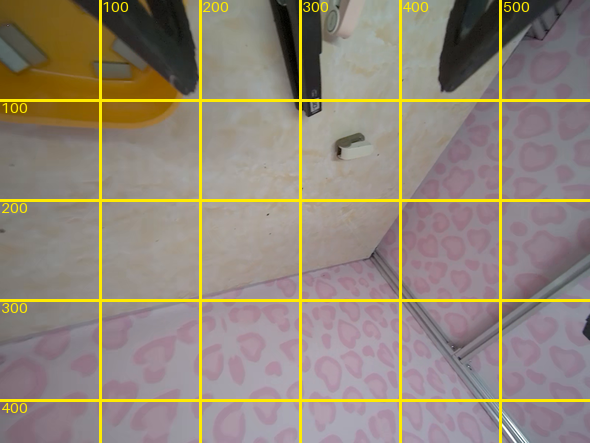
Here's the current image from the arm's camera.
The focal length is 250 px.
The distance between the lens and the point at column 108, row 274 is 423 mm.
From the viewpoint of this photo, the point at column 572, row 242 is 504 mm away.
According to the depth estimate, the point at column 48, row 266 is 372 mm from the camera.
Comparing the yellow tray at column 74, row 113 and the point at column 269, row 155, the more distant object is the point at column 269, row 155.
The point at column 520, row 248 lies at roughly 585 mm from the camera.
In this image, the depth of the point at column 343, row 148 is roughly 438 mm.
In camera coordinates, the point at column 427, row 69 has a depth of 437 mm.
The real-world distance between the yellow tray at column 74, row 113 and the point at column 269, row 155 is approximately 231 mm.
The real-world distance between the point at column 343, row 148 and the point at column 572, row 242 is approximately 581 mm.
